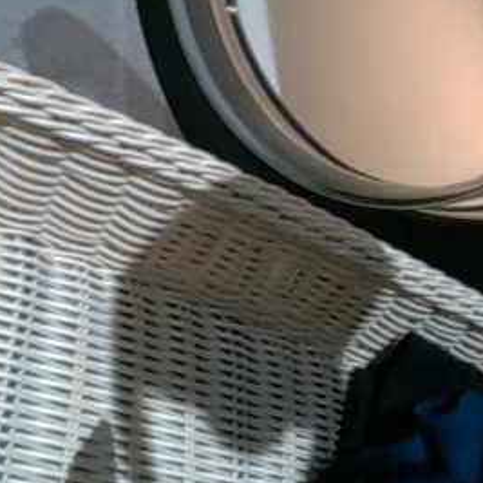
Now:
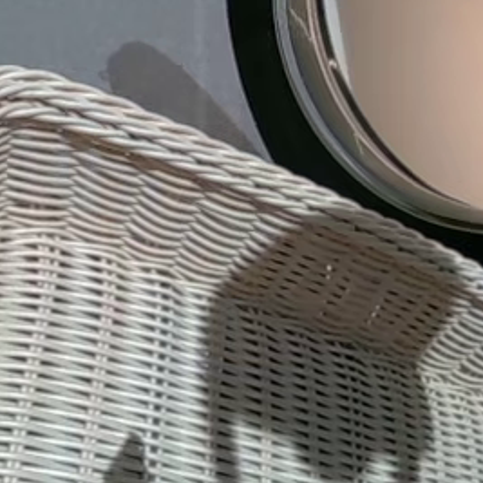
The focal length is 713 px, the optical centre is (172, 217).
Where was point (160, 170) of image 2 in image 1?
[13, 127]
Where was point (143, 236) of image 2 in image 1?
[5, 200]
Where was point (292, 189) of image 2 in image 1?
[161, 149]
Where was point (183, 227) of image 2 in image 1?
[48, 190]
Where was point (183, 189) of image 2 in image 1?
[42, 148]
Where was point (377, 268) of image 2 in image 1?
[261, 236]
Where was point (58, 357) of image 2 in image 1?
out of view
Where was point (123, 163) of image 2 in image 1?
out of view
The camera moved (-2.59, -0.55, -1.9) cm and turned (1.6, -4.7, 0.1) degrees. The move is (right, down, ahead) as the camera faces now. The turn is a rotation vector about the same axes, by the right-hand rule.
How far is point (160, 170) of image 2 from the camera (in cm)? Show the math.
In image 1: (13, 127)
Lens distortion: small
Without the rotation = (13, 127) rotated by (-1.6, 4.7, -0.1) degrees = (74, 149)
Disparity in x = 74 - 160 = -86 px
Pixels from centre = 74 - 172 = -98 px
Depth = (focal length * move right - pixels from centre * move ahead) / disparity = (713 * (-2.59) - (-98) * (-1.9)) / (-86) = (-1846.67 - 186.2) / (-86) = -2032.87 / (-86) = 23.6 cm
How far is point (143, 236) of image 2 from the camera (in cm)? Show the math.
In image 1: (5, 200)
Lens distortion: small
Without the rotation = (5, 200) rotated by (-1.6, 4.7, -0.1) degrees = (66, 220)
Disparity in x = 66 - 143 = -77 px
Pixels from centre = 66 - 172 = -106 px
Depth = (focal length * move right - pixels from centre * move ahead) / disparity = (713 * (-2.59) - (-106) * (-1.9)) / (-77) = (-1846.67 - 201.4) / (-77) = -2048.07 / (-77) = 26.6 cm
